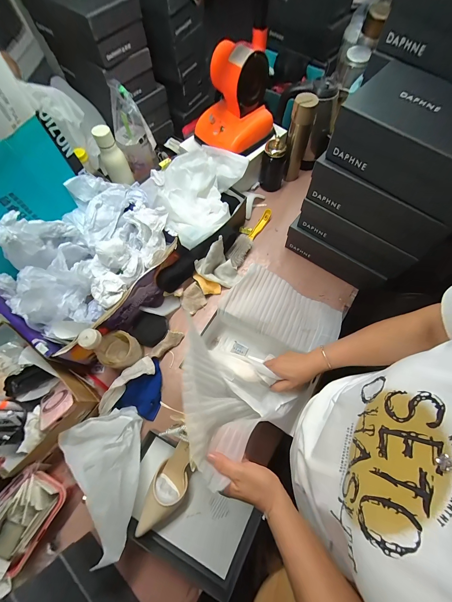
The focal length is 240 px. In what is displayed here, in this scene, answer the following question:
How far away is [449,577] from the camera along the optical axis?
13.4cm

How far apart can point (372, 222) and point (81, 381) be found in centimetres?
76.4

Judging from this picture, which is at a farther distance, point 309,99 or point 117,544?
point 309,99

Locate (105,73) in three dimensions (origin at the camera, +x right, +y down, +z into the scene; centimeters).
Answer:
(-30.9, -58.6, 68.7)

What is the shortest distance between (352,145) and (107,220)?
1.873 ft

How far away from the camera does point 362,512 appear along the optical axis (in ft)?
0.647

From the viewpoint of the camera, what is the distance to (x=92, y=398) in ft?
1.843

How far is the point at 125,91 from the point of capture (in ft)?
2.142

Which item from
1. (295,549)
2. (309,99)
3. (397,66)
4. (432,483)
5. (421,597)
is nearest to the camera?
(421,597)

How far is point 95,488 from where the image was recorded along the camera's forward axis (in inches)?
15.53

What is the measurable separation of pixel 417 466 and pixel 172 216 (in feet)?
2.241

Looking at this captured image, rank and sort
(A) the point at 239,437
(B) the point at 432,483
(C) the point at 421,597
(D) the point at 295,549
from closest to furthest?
(C) the point at 421,597 → (B) the point at 432,483 → (D) the point at 295,549 → (A) the point at 239,437

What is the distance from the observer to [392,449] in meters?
0.208

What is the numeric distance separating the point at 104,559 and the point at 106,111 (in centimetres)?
113.5

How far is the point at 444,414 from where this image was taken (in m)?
0.188

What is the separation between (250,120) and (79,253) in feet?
2.032

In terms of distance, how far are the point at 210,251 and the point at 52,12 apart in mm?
683

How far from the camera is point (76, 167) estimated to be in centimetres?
61.9

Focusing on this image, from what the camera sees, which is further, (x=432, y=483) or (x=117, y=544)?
(x=117, y=544)

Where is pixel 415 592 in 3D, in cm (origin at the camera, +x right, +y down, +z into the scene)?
(12.9, 19.9, 14.3)

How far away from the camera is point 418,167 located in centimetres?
40.9

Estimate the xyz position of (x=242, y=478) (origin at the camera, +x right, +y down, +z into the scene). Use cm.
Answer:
(2.4, 25.3, 32.0)

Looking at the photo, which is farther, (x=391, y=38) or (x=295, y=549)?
(x=391, y=38)
